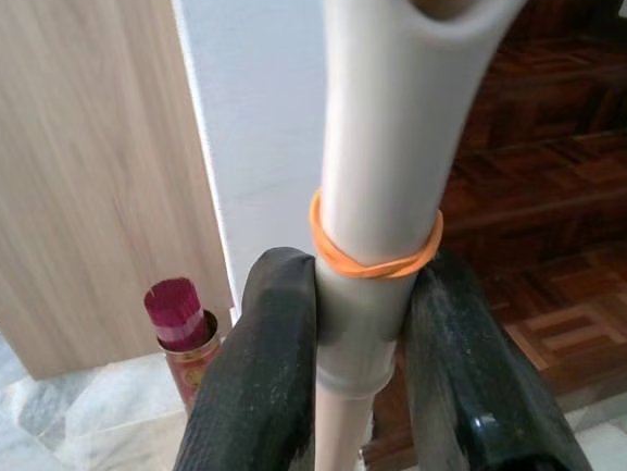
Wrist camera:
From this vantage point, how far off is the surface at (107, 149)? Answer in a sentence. The camera's distance to the surface at (107, 149) comes out to 77.0 cm.
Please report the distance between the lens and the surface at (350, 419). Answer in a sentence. Looking through the camera, the surface at (350, 419) is about 11.3 cm away.
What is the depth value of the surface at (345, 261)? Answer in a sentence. The distance between the lens and the surface at (345, 261) is 7.3 cm.
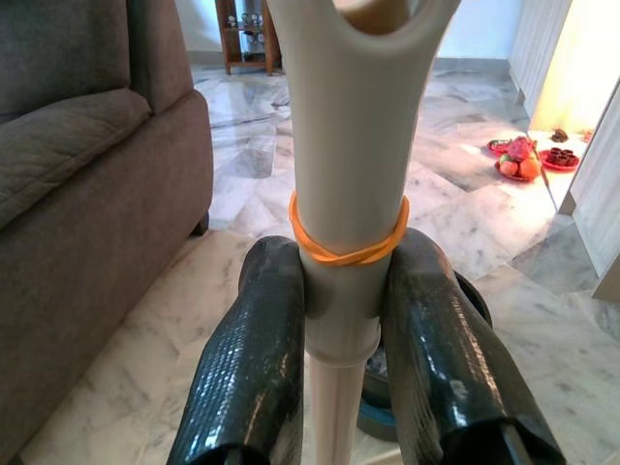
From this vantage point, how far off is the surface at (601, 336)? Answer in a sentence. The camera's distance to the surface at (601, 336) comes out to 94.4 cm.
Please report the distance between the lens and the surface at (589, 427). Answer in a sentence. Looking through the camera, the surface at (589, 427) is about 79.1 cm away.
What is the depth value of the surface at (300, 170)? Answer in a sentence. The distance between the lens and the surface at (300, 170) is 7.1 cm.
